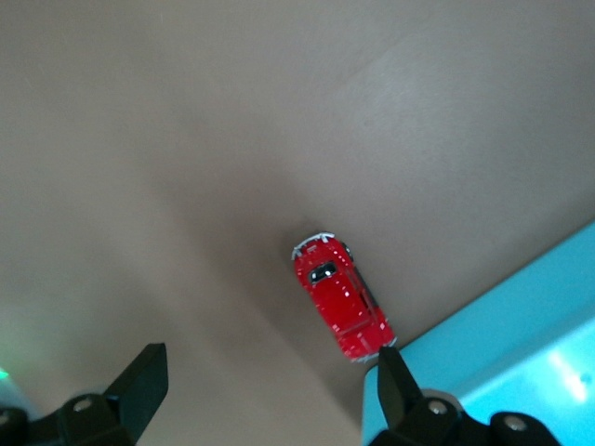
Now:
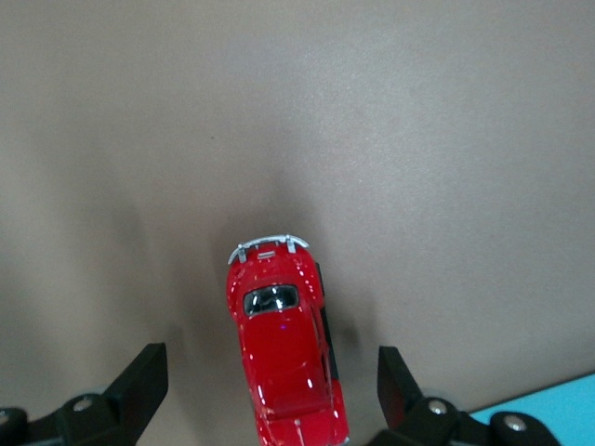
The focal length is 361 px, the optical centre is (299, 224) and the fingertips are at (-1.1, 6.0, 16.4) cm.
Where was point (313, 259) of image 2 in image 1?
[340, 241]
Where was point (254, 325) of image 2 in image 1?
[318, 289]
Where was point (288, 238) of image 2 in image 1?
[321, 235]
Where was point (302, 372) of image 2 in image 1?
[354, 308]
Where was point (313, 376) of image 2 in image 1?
[360, 309]
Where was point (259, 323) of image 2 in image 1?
[320, 287]
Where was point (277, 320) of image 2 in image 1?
[329, 282]
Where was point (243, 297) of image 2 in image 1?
[306, 276]
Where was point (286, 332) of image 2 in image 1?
[337, 288]
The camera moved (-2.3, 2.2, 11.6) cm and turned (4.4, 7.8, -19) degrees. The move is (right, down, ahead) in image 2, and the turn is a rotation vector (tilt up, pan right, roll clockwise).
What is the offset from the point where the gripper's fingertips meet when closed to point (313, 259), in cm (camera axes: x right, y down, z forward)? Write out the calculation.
Same point in image 1: (340, 241)
Lens distortion: small
Without the rotation = (340, 241) rotated by (-4.4, -7.8, 19) degrees = (279, 273)
Parallax in x = 279 - 313 = -34 px
Pixels from centre = 279 - 299 = -20 px
Depth = (focal length · move right - pixels from centre · move ahead) / parallax = (361 · (-2.3) - (-20) · 11.6) / (-34) = (-830.3 - (-232)) / (-34) = -598.3 / (-34) = 17.6 cm
Right of the camera = (x - centre x) · depth / focal length = (313 - 299) · 17.6 / 361 = 0.7 cm
Down from the camera = (y - centre y) · depth / focal length = (259 - 224) · 17.6 / 361 = 1.7 cm
From the fingertips = (right, down, depth) - fingertips = (0.7, 1.7, 17.6) - (-1.1, 6.0, 16.4) = (1.8, -4.3, 1.2) cm
Is that point where the fingertips would close? no
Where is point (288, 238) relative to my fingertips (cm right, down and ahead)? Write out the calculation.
Same point in image 1: (321, 235)
Lens distortion: small
Without the rotation = (321, 235) rotated by (-4.4, -7.8, 19) degrees = (263, 261)
Parallax in x = 263 - 288 = -25 px
Pixels from centre = 263 - 299 = -36 px
Depth = (focal length · move right - pixels from centre · move ahead) / parallax = (361 · (-2.3) - (-36) · 11.6) / (-25) = (-830.3 - (-417.6)) / (-25) = -412.7 / (-25) = 16.5 cm
Right of the camera = (x - centre x) · depth / focal length = (288 - 299) · 16.5 / 361 = -0.5 cm
Down from the camera = (y - centre y) · depth / focal length = (238 - 224) · 16.5 / 361 = 0.6 cm
From the fingertips = (right, down, depth) - fingertips = (-0.5, 0.6, 16.5) - (-1.1, 6.0, 16.4) = (0.6, -5.4, 0.1) cm
Is that point where the fingertips would close? no
